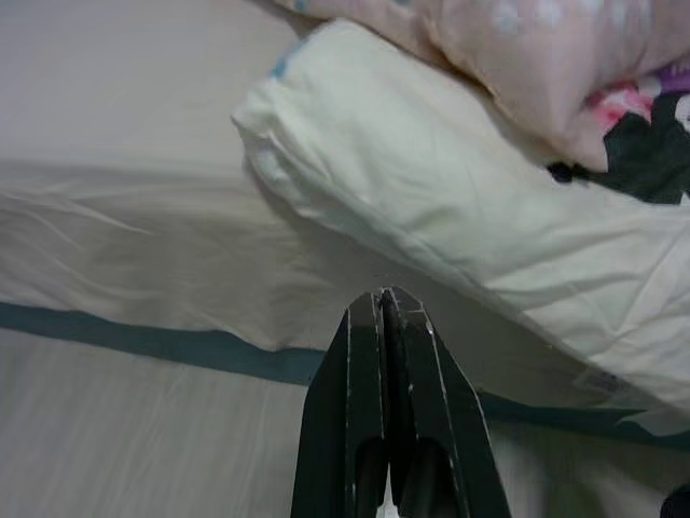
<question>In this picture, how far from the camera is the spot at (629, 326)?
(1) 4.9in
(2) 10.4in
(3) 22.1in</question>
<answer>(2)</answer>
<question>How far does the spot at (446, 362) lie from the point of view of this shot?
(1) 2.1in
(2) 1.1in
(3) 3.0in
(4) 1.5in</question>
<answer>(3)</answer>
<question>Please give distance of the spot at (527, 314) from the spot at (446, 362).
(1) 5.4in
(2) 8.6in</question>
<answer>(2)</answer>
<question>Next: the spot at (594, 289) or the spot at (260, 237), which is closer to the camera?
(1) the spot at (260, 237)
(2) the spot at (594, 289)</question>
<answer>(2)</answer>
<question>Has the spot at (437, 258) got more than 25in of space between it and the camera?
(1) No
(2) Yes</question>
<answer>(1)</answer>
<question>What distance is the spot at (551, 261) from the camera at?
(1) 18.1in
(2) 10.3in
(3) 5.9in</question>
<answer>(2)</answer>
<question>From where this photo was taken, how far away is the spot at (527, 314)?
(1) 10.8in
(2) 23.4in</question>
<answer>(1)</answer>
